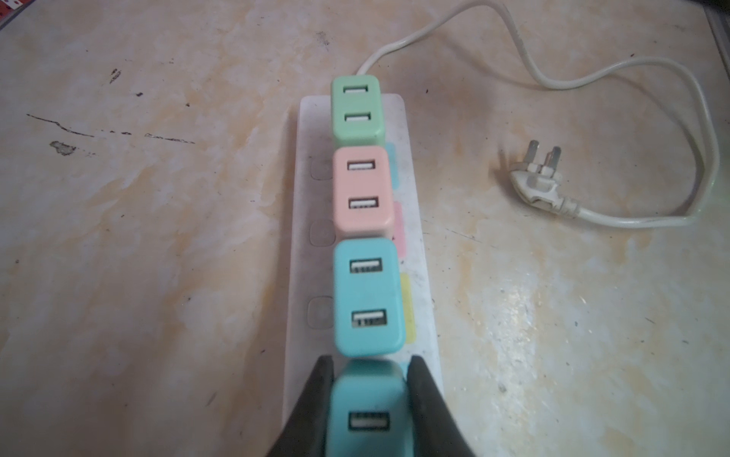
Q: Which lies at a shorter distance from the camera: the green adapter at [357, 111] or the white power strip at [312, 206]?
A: The green adapter.
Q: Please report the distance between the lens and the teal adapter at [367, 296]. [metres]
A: 0.093 m.
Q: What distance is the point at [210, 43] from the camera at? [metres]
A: 0.249 m.
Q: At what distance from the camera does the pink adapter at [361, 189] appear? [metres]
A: 0.109 m.
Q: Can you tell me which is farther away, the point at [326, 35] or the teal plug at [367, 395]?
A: The point at [326, 35].
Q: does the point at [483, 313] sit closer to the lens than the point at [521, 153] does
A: Yes.
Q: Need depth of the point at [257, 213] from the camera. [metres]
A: 0.187 m.
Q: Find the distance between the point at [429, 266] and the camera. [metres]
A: 0.176 m.
